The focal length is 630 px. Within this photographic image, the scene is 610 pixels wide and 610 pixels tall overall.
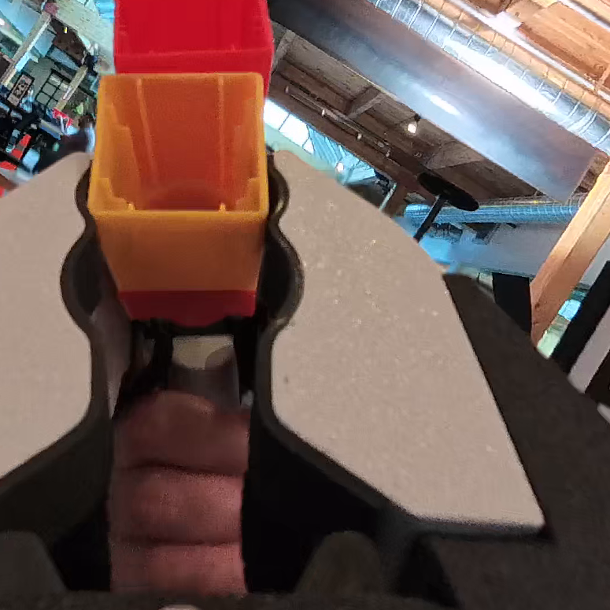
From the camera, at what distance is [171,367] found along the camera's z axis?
0.724ft

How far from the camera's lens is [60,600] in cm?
5.3

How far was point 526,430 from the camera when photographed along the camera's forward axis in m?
0.08

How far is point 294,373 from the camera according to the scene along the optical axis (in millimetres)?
80

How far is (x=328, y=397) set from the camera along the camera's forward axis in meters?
0.08

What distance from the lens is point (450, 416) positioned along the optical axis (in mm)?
79

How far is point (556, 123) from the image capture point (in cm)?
410.4

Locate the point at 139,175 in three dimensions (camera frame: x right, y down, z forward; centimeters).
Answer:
(-3.6, -2.8, 12.8)

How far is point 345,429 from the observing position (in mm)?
75

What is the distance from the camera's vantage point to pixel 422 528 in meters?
0.07
